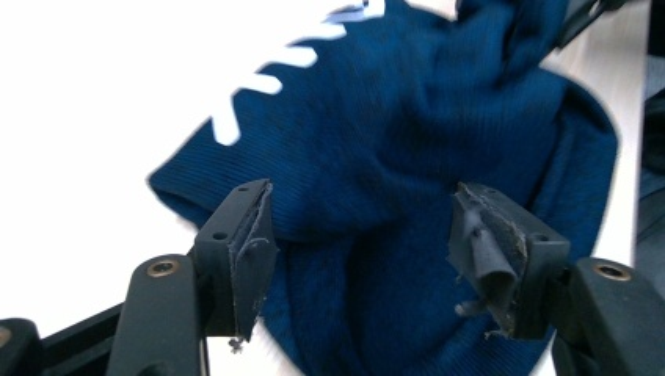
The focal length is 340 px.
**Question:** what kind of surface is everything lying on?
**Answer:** a bright white, table-like surface

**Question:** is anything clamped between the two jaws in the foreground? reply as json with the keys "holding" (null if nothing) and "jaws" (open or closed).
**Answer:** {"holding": null, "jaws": "open"}

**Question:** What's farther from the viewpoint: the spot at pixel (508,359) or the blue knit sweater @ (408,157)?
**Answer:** blue knit sweater @ (408,157)

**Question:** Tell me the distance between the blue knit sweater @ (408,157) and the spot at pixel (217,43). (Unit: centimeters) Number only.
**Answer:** 16.7

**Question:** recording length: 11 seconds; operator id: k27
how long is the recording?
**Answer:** the recording is 11 seconds long.

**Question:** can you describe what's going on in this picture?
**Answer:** a rumpled dark blue ribbed piece of fabric, which looks like a knit garment, is spread over a bright white surface. two black gripper jaws with worn, peeling tape are open in the foreground. another dark object is blurry near the top right, by the fabric's far end.

